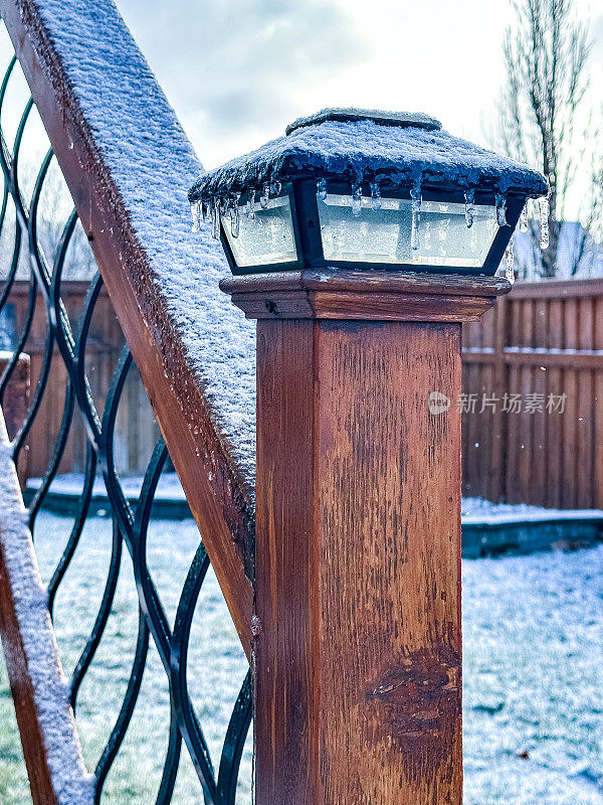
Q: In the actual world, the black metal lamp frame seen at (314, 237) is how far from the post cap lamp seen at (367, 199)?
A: 1.2 inches
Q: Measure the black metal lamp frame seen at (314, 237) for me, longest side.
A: 5.7 inches
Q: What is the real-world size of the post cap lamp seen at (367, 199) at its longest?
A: 7.0 inches
